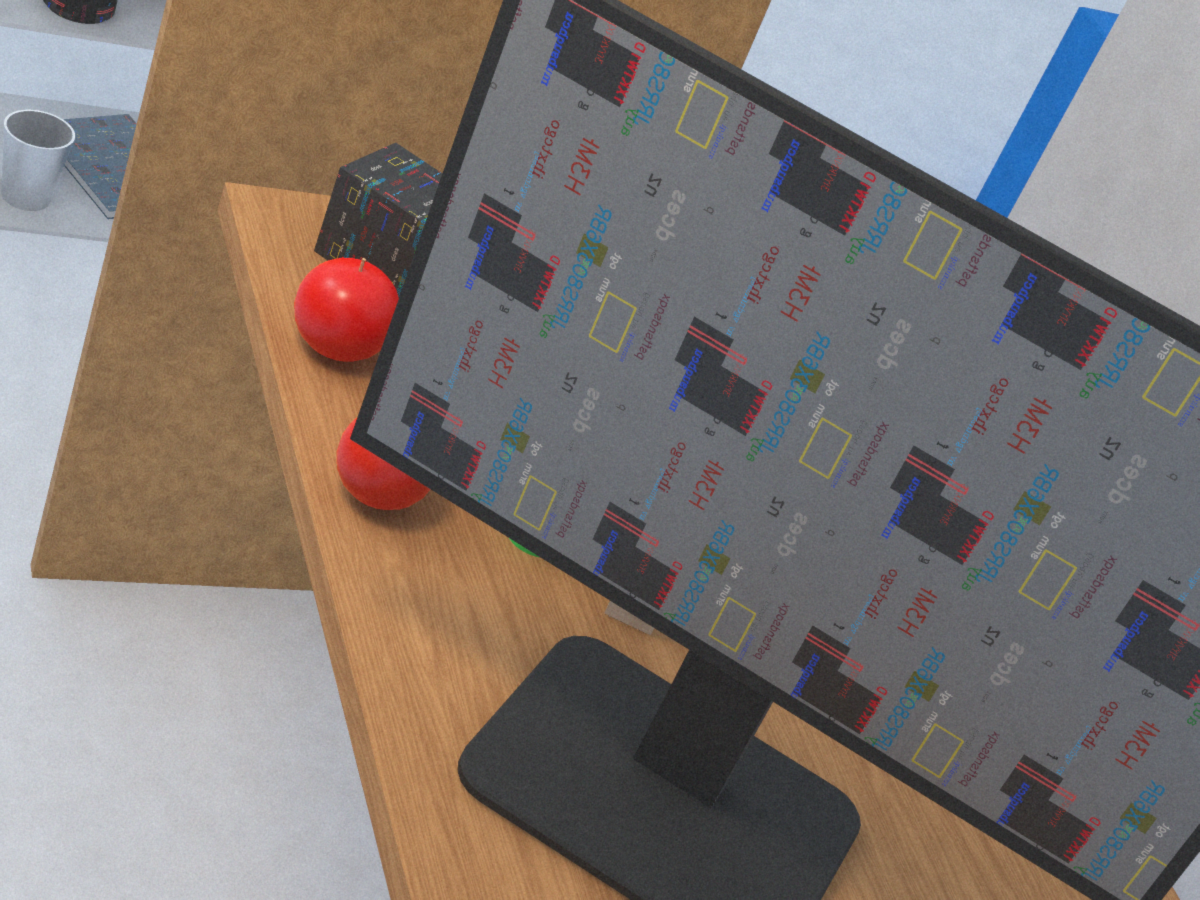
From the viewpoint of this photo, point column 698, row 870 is 3.9 feet away.
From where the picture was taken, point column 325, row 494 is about 4.4 feet away.
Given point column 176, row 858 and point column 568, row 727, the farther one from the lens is point column 176, row 858.
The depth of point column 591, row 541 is 3.8 feet.
